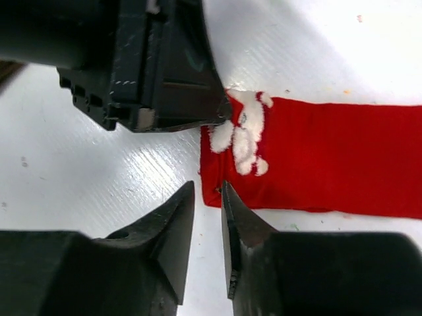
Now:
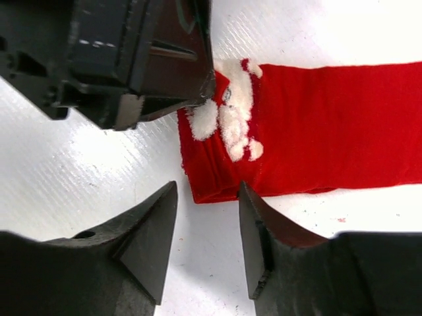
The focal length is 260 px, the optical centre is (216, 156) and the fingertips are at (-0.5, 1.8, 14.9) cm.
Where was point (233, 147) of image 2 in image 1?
[242, 162]
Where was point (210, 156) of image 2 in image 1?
[221, 166]
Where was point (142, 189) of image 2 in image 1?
[168, 192]
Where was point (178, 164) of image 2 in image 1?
[196, 172]
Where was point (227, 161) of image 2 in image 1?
[233, 172]
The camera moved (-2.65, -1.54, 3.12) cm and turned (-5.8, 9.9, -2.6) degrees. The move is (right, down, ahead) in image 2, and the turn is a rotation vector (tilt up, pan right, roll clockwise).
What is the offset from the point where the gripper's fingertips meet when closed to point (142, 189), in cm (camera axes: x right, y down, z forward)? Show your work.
In image 1: (168, 192)
Lens distortion: small
Without the rotation = (168, 192) rotated by (5.8, -9.9, 2.6) degrees = (119, 163)
Shift in y = 163 - 189 = -26 px
Pixels from centre = 163 - 156 = 7 px
Depth = (focal length * move down - pixels from centre * move ahead) / shift = (260 * (-1.54) - 7 * 3.12) / (-26) = (-400.4 - 21.84) / (-26) = -422.24 / (-26) = 16.2 cm
Right of the camera = (x - centre x) * depth / focal length = (142 - 216) * 16.2 / 260 = -4.6 cm
Down from the camera = (y - centre y) * depth / focal length = (189 - 156) * 16.2 / 260 = 2.1 cm
Offset = (right, down, depth) - fingertips = (-4.6, 2.1, 16.2) - (-0.5, 1.8, 14.9) = (-4.1, 0.3, 1.3) cm
Between the fingers? maybe
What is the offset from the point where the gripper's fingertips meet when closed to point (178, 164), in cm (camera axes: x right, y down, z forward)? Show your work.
In image 1: (196, 172)
Lens distortion: small
Without the rotation = (196, 172) rotated by (5.8, -9.9, 2.6) degrees = (150, 144)
Shift in x = 150 - 178 = -28 px
Pixels from centre = 150 - 216 = -66 px
Depth = (focal length * move right - pixels from centre * move ahead) / shift = (260 * (-2.65) - (-66) * 3.12) / (-28) = (-689 - (-205.92)) / (-28) = -483.08 / (-28) = 17.3 cm
Right of the camera = (x - centre x) * depth / focal length = (178 - 216) * 17.3 / 260 = -2.5 cm
Down from the camera = (y - centre y) * depth / focal length = (164 - 156) * 17.3 / 260 = 0.5 cm
Offset = (right, down, depth) - fingertips = (-2.5, 0.5, 17.3) - (-0.5, 1.8, 14.9) = (-2.0, -1.3, 2.4) cm
Between the fingers? no
